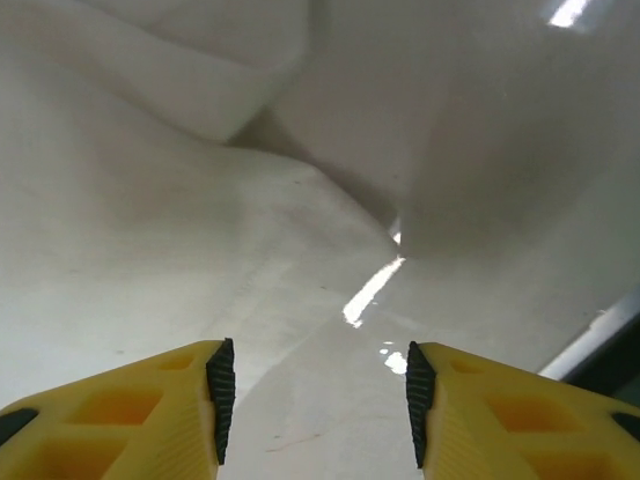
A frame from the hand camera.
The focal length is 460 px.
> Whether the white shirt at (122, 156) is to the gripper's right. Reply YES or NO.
NO
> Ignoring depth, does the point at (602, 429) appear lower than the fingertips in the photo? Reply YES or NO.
YES
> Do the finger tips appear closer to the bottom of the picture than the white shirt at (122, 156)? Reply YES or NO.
YES
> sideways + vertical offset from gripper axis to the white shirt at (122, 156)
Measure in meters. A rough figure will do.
0.05 left, 0.04 up
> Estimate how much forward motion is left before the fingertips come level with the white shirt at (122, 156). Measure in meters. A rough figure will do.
0.03
